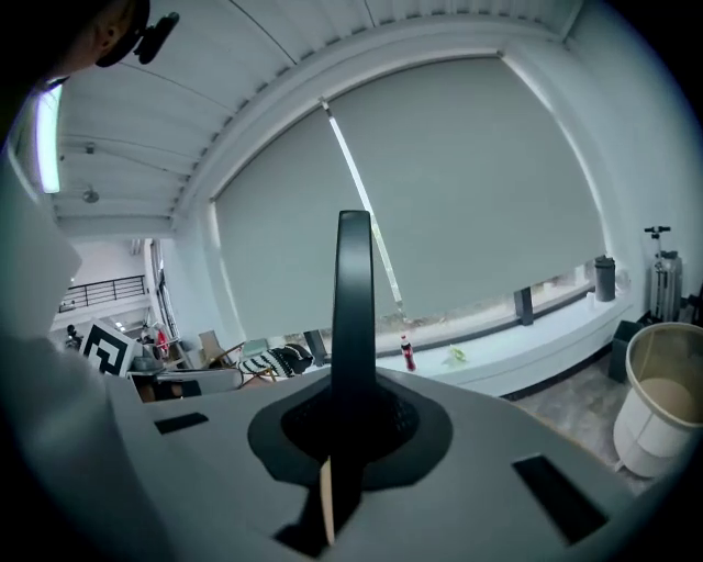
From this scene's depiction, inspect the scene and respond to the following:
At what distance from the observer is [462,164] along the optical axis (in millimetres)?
816

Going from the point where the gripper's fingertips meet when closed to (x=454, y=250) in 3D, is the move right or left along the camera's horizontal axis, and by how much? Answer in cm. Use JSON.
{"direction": "right", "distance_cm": 62.7}

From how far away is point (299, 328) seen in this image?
56.07 inches

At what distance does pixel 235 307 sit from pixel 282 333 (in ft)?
2.554

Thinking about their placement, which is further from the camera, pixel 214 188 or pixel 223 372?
pixel 214 188

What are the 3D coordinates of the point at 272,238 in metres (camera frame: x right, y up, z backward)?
(-0.730, 0.388, -1.370)

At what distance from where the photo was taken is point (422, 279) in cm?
102.7

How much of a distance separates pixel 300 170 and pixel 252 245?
84.8 centimetres

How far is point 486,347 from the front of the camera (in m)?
0.884

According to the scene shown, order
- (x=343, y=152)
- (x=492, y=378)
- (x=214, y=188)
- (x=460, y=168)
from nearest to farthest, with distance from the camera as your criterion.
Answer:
1. (x=492, y=378)
2. (x=460, y=168)
3. (x=343, y=152)
4. (x=214, y=188)

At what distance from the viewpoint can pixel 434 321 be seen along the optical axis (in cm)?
119.0

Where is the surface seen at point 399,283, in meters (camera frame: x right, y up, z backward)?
(0.297, -0.011, -1.081)

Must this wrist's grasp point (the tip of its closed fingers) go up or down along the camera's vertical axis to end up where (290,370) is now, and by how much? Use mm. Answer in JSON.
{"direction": "down", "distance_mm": 553}

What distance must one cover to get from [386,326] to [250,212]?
1676mm

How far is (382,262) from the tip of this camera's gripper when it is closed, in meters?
1.023

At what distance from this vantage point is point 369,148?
987 millimetres

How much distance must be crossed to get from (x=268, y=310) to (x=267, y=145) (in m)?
1.654

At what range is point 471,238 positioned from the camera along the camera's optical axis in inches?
34.88

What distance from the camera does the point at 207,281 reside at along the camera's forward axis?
157.8 cm

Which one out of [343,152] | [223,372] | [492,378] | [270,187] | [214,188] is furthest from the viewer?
[214,188]

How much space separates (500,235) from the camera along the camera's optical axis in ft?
2.686

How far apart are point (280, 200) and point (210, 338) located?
80.28 inches

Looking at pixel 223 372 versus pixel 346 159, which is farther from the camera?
pixel 346 159

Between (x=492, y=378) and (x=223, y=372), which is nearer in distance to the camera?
(x=223, y=372)

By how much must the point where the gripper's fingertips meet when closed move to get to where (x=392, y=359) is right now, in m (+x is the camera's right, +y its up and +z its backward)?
(0.303, -0.552, -1.101)

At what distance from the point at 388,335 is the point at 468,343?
625mm

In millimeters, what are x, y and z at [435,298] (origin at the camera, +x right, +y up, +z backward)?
(527, -104, -1017)
